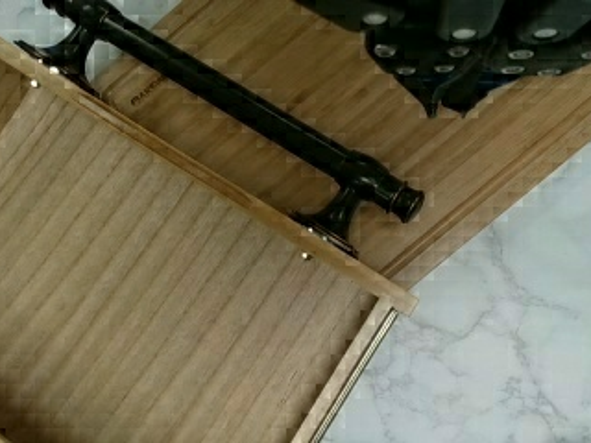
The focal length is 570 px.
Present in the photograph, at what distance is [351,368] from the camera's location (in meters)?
0.35

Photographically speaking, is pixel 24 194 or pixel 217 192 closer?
pixel 217 192

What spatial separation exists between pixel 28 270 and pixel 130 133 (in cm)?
16.5

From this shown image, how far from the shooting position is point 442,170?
42.0cm

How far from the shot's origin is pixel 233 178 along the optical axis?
1.473 ft

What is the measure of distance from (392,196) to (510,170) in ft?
0.36

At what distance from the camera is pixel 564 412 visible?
405 mm

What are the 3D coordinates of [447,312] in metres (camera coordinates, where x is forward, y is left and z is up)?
(0.428, -0.116, -0.070)

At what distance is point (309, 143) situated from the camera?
0.38 metres

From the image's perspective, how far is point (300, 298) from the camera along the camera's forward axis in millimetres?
421

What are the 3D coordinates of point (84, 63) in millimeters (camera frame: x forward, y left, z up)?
(433, 156, 117)

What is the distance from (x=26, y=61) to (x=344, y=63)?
22.4 centimetres

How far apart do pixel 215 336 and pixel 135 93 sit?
0.21m

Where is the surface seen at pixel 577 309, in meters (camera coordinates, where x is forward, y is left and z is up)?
(0.411, -0.208, -0.065)

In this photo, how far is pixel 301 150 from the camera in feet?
1.24

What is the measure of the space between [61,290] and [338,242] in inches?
9.34

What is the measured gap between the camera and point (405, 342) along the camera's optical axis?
1.418 ft

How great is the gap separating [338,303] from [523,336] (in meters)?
0.14

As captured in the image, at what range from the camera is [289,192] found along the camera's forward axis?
44.0 centimetres
